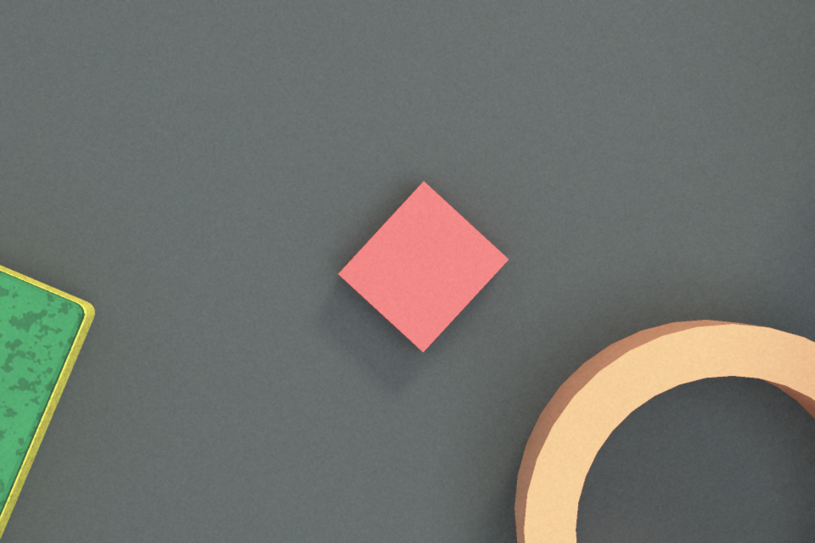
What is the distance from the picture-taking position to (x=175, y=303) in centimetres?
58.7

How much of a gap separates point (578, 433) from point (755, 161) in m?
0.10

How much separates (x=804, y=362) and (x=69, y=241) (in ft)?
0.64

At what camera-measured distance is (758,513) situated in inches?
23.11

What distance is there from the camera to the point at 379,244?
571mm

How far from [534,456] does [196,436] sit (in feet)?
0.31

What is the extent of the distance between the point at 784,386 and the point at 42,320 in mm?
188

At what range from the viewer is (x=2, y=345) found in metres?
0.56

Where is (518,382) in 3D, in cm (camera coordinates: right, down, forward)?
(2.9, 2.9, 58.7)

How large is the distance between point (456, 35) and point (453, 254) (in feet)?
0.20

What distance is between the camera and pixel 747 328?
0.54 m

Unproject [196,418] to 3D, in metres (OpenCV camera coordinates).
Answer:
(-0.056, 0.039, 0.587)

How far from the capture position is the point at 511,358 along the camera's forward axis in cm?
58.7

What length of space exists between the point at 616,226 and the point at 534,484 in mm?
84

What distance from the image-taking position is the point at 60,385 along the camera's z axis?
57.6 centimetres

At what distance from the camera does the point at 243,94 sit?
58.7 cm

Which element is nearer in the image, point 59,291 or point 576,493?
point 576,493

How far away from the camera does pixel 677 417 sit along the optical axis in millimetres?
587

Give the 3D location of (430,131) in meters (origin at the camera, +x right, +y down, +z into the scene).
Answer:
(0.006, -0.037, 0.587)
